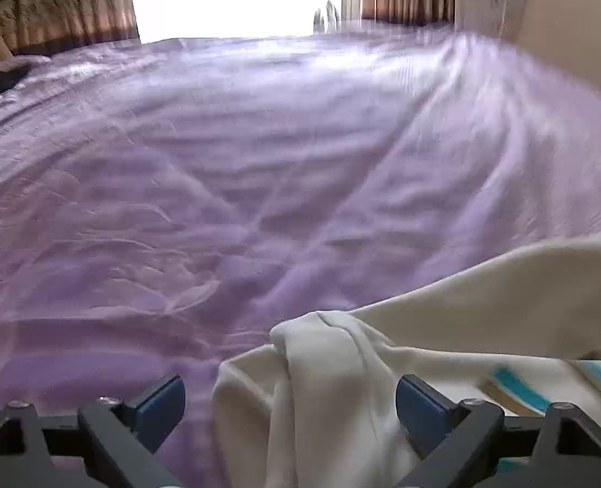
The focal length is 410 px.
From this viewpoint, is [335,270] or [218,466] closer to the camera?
[218,466]

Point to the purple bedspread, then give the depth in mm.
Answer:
[174, 188], 336 mm

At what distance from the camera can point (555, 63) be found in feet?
4.27

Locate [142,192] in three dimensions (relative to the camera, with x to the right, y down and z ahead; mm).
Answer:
(-135, -46, 333)

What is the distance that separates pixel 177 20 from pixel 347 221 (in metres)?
2.40

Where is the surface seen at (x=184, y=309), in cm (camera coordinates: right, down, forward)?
(-6.6, 3.6, 22.4)

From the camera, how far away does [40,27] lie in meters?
1.24

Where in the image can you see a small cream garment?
(475,330)

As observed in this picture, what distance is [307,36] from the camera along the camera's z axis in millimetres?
1067

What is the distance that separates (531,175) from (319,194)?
0.21 m

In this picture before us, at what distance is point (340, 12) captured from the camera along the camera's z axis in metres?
1.92

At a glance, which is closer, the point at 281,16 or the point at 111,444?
the point at 111,444

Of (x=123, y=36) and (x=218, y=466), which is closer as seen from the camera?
(x=218, y=466)

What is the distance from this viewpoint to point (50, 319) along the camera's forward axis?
0.708 feet

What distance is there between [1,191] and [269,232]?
0.31 metres

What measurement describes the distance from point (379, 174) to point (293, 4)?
2363 mm

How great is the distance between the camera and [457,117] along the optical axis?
0.48 metres

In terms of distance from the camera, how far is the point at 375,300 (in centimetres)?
23.1

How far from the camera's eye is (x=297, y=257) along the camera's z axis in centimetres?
26.2
